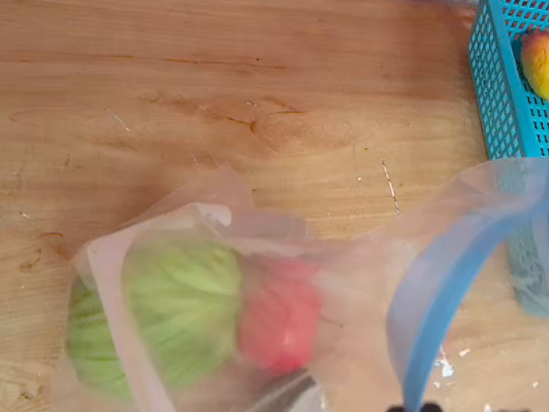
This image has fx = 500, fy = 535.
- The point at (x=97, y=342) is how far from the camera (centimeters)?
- Somewhere near 34.2 cm.
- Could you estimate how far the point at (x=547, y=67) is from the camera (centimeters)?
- Depth: 46.6 cm.
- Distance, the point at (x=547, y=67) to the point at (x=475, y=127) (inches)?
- They're about 4.0 in apart.
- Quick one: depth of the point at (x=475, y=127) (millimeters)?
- The camera is 480 mm from the point at (x=475, y=127).
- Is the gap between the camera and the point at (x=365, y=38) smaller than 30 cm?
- No.
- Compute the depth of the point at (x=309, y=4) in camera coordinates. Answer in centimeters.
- About 50.3 cm.
